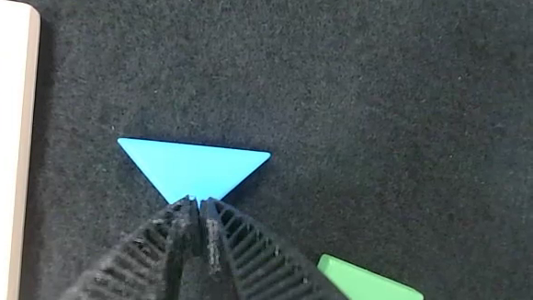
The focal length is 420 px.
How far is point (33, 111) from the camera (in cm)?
13.4
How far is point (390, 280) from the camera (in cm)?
14.2
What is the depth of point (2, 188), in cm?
12.7
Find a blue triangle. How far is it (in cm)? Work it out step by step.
Location: (182, 169)
Edges: (189, 194), (194, 145)
Span in pixels = √((194 - 189)² + (194 - 145)²) = 49 px
Physical span ≈ 1.6 cm
Depth = focal length · physical span / span in pixels = 420 · 1.6 / 49 = 13.7 cm
